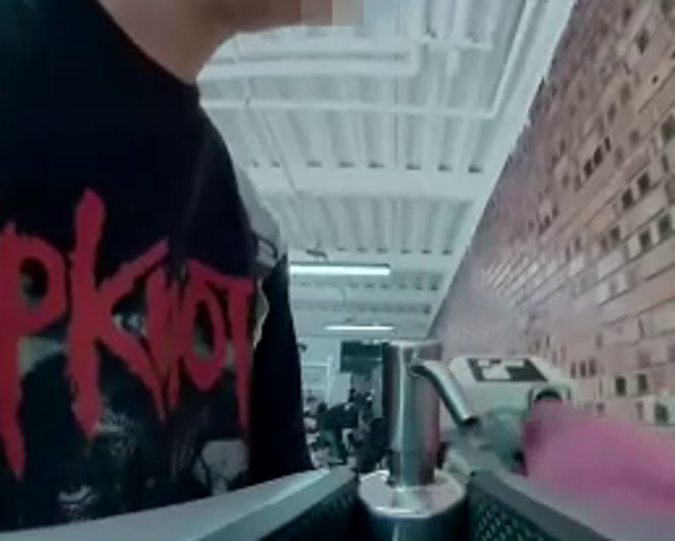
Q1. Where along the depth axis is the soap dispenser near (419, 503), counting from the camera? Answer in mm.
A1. Somewhere near 95 mm.

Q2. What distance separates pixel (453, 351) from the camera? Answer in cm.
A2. 357.2 cm from the camera.

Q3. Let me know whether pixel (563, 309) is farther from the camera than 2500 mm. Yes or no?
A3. no

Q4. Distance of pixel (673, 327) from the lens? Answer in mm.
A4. I'd say 580 mm.

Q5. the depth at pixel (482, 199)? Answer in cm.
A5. That's 256.0 cm.

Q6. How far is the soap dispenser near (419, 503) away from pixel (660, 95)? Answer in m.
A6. Just about 0.945 m.

